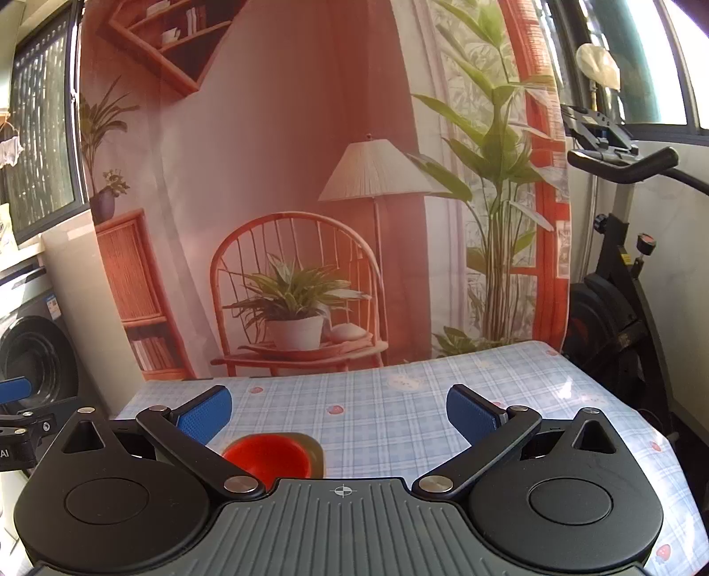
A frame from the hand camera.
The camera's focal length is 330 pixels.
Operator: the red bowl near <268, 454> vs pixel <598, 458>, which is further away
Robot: the red bowl near <268, 454>
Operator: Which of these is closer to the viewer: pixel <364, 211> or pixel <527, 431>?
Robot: pixel <527, 431>
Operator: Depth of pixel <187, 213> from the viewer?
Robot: 68.7 cm
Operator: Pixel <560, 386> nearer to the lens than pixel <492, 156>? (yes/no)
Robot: yes
